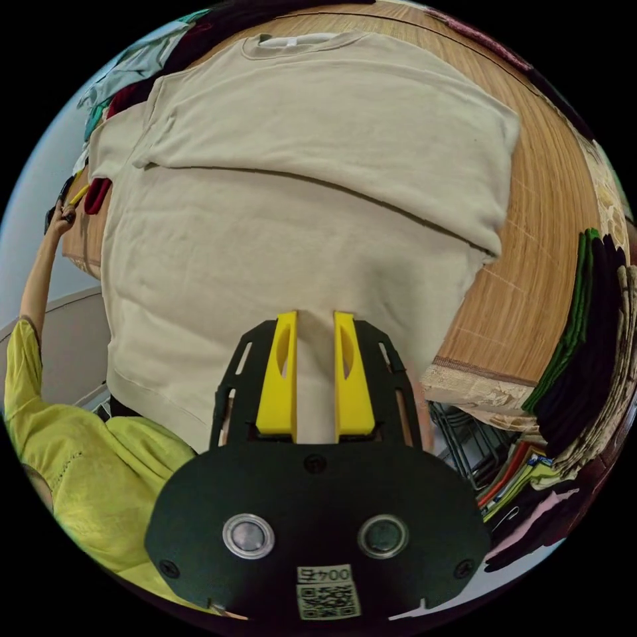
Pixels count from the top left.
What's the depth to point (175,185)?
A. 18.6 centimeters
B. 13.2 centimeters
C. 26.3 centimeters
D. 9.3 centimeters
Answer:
A
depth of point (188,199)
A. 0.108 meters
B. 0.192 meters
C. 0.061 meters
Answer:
B
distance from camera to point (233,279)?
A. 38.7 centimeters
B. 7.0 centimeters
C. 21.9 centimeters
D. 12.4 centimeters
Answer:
C
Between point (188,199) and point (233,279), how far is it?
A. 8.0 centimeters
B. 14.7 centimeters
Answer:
B
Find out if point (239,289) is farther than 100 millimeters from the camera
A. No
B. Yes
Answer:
B
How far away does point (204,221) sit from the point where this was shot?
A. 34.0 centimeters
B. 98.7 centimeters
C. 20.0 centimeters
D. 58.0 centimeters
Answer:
C
